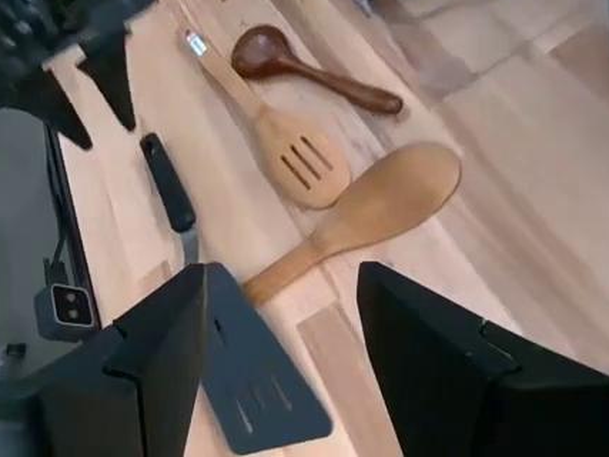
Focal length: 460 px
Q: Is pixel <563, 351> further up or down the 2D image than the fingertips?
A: Pixel <563, 351> is further down in the 2D image.
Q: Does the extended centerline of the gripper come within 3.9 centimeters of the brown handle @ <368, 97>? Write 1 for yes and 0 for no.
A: 0
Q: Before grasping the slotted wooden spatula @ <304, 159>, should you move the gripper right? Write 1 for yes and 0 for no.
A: 1
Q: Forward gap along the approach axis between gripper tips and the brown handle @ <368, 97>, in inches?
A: The brown handle @ <368, 97> is 11.7 inches ahead.
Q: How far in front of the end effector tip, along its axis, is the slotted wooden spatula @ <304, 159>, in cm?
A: That'd be 29.0 centimeters.
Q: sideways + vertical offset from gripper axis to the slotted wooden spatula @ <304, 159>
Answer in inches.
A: The gripper should go 1.5 inches to the right and 2.0 inches down.
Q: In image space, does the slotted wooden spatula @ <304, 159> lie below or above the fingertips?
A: The slotted wooden spatula @ <304, 159> appears above the fingertips in the picture.
